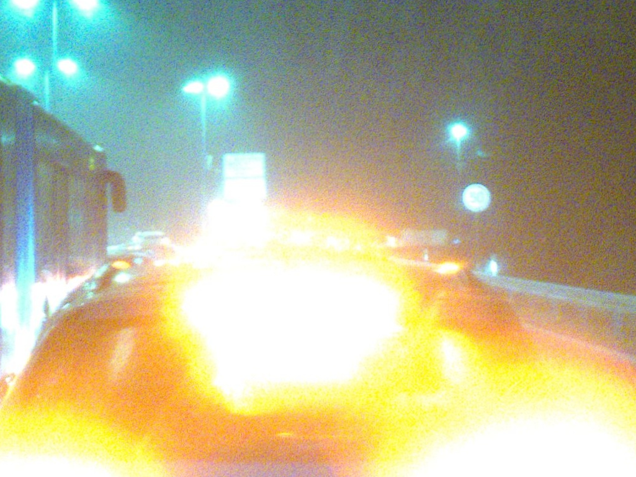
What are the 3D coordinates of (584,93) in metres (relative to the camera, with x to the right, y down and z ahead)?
(9.17, -4.96, 73.41)

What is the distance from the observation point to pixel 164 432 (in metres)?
4.75

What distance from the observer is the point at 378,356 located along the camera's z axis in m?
4.96

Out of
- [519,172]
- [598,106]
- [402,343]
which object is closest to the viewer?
[402,343]

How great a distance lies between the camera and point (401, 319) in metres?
5.06

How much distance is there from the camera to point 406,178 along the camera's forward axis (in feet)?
15.6

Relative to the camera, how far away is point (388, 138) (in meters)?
4.74

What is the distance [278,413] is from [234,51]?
0.82m

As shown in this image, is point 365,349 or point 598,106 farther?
point 598,106

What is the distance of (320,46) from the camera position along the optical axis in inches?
181

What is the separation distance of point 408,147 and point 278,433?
707 mm

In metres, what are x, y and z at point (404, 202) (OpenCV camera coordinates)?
(0.19, -0.08, 4.74)

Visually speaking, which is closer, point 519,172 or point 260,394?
point 260,394

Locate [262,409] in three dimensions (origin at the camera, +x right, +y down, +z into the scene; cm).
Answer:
(-13, 38, 478)

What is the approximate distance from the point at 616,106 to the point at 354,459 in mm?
69499

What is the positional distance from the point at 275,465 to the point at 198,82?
0.87 meters

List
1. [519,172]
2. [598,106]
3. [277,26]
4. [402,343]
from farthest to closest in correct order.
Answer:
[598,106], [519,172], [402,343], [277,26]

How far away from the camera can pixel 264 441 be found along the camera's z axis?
4.82 metres

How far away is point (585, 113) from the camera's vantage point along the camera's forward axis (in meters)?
73.1

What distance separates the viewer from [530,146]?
73.8 metres

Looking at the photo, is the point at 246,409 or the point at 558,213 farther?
the point at 558,213

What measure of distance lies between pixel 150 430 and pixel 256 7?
0.98 m

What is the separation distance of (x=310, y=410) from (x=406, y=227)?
0.46 m
